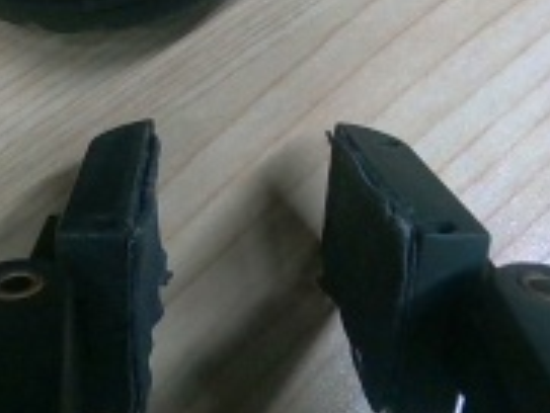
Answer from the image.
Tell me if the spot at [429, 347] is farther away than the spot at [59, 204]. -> no
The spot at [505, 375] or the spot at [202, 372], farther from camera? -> the spot at [202, 372]
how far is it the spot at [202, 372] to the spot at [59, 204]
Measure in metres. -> 0.036 m
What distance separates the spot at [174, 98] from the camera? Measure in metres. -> 0.118 m
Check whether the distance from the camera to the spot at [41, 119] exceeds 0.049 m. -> yes
